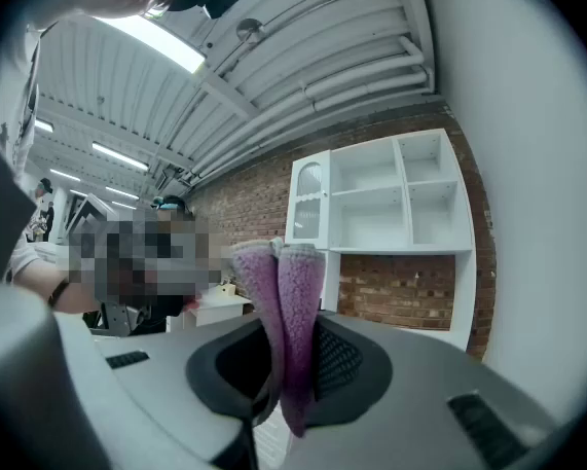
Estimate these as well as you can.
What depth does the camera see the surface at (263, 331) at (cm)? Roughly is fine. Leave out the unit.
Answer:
8
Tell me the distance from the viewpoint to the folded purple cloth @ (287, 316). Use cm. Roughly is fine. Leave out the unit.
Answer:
8
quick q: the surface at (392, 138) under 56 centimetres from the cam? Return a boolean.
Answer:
False
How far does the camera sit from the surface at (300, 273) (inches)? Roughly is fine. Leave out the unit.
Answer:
3
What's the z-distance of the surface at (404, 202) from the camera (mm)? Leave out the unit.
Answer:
669
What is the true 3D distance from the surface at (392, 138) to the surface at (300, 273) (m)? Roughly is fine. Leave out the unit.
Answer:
1.05
